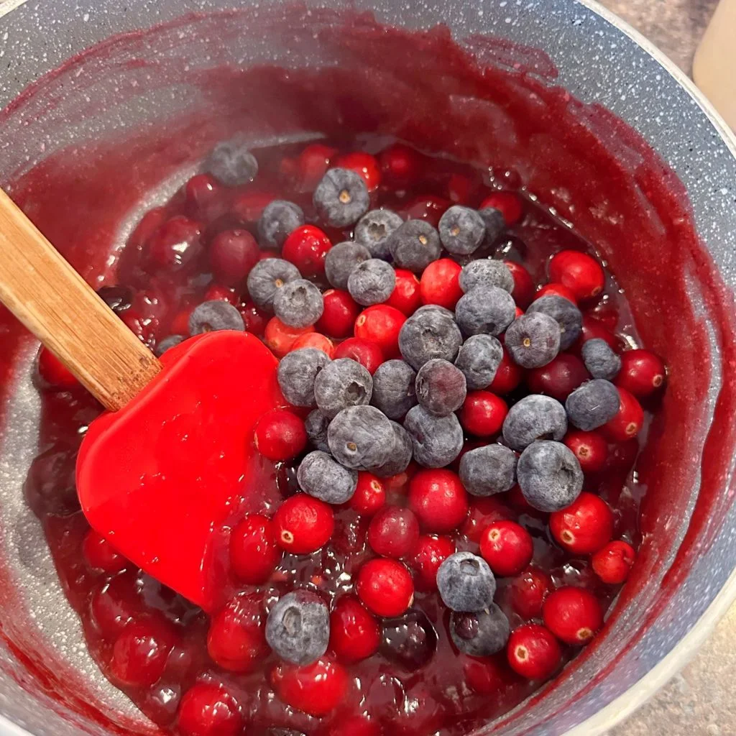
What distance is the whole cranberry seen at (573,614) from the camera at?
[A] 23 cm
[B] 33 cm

[A] 23 cm

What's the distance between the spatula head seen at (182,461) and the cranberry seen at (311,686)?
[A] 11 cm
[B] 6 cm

[B] 6 cm

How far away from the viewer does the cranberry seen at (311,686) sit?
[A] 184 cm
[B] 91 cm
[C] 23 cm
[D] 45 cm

[C] 23 cm

